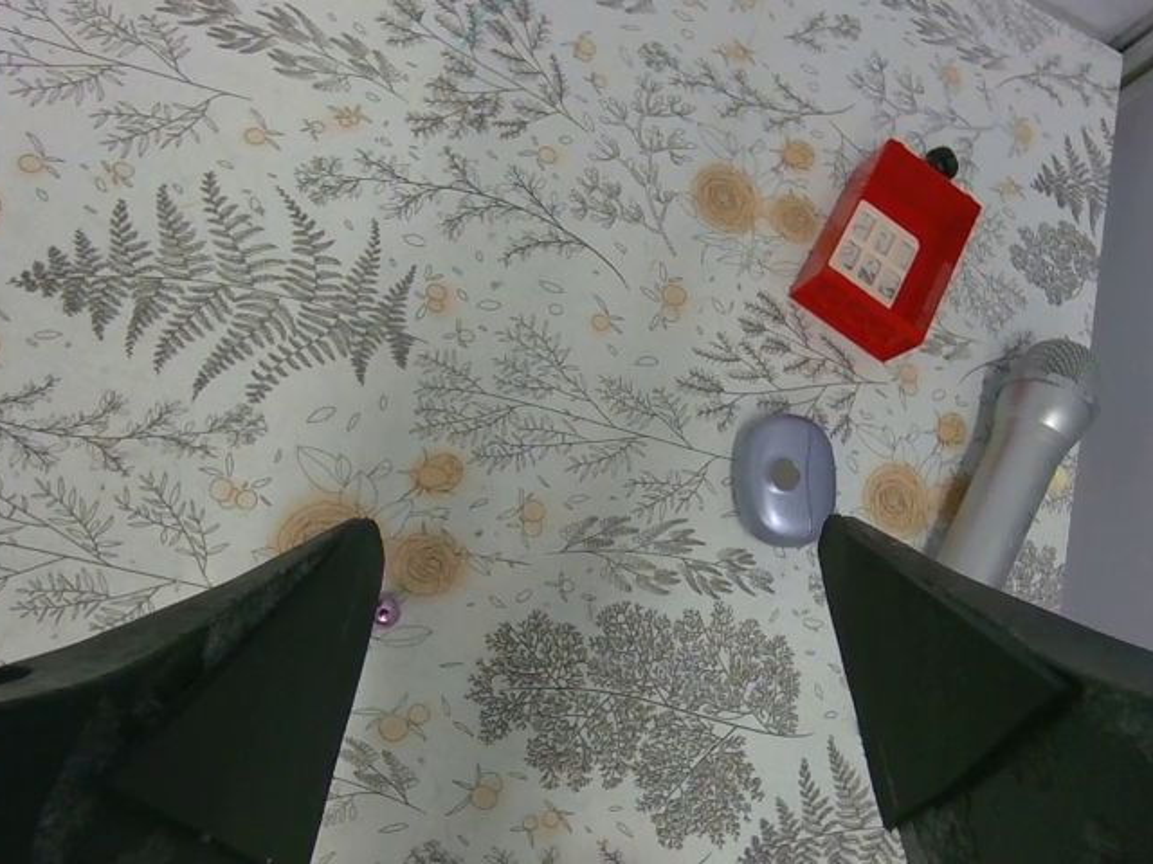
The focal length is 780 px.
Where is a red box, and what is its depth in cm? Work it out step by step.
Location: (885, 252)
Opposite edges: (846, 336), (933, 167)
Size in the image = √((933 - 846)² + (336 - 167)²) = 190 px
Actual size ≈ 10.4 cm
Distance from the camera = focal length × actual size / size in the image = 780 × 10.4 / 190 = 42.7 cm
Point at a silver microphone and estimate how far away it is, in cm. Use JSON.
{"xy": [1044, 405], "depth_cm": 39.8}
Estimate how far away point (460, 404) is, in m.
0.351
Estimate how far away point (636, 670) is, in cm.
34.9
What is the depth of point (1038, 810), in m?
0.075
